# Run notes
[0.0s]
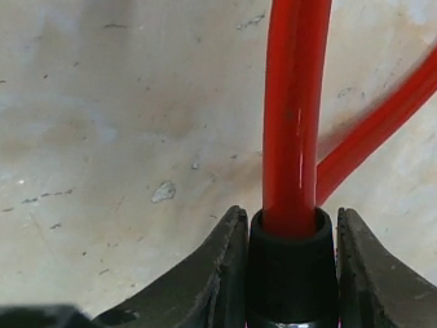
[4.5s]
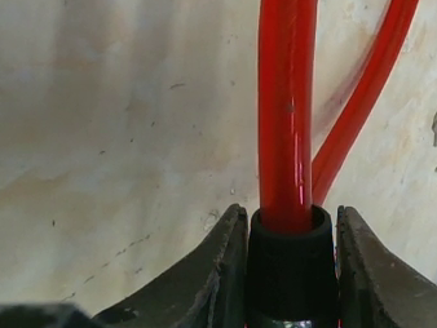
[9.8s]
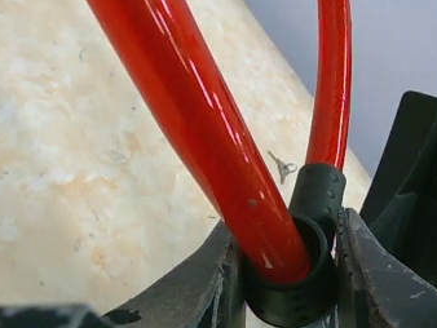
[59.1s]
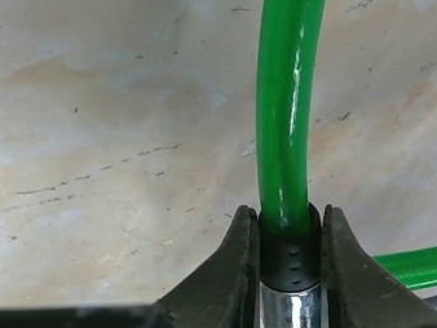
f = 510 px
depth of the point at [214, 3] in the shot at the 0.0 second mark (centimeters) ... 15
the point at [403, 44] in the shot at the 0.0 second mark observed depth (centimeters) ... 21
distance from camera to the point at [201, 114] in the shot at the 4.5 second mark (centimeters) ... 17
